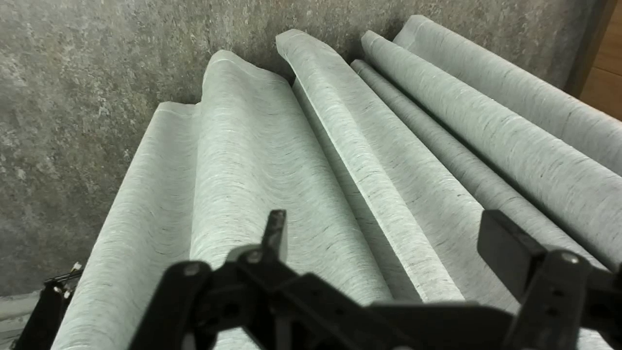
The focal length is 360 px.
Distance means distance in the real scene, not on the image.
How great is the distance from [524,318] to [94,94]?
53.19 inches

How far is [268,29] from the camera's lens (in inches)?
46.45

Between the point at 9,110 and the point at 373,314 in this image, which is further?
the point at 9,110

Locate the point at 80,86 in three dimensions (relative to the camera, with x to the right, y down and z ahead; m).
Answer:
(-0.741, -0.284, 1.140)

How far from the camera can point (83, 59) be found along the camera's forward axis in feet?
3.61

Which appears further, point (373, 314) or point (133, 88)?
point (133, 88)

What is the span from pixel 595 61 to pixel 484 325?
1.69 metres

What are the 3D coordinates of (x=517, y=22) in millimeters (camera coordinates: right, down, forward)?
(775, -584, 1355)

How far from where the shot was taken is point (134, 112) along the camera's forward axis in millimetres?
1216

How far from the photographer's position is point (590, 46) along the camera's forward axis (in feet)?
4.47

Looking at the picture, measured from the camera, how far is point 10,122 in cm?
114.9

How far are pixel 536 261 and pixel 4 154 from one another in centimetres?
154.4

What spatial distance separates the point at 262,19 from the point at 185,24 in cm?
24.0

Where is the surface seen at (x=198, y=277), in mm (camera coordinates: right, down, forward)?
(-34, 30, 105)

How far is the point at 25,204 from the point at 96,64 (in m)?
0.61

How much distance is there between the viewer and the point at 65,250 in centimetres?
144.0

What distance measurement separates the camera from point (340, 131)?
0.52 m

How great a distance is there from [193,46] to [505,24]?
1.14m

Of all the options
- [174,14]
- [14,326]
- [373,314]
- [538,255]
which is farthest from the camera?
[14,326]

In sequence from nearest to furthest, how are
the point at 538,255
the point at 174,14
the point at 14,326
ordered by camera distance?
the point at 538,255, the point at 174,14, the point at 14,326

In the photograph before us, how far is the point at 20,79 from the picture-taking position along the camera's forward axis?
1.09m

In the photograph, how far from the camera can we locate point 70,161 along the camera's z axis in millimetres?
1254
